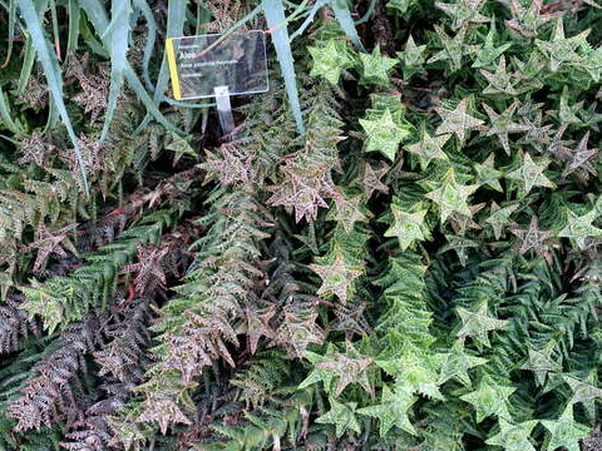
In real life, the plant label near x=217, y=64 is about 107 mm long.
In camera coordinates, the metal label stake has a depth of 1149 mm.
Edge to edge, the yellow stripe on label near x=173, y=68 spans 8 mm.
The real-world length of the yellow stripe on label near x=173, y=68 comes to approximately 67 mm.
From the image, the width of the metal label stake is estimated at 16 mm.
From the yellow stripe on label near x=173, y=68 to the metal label stake near x=225, y=112 it is 84 mm.
The distance from the camera to the plant label near x=217, y=64 is 1118 mm.
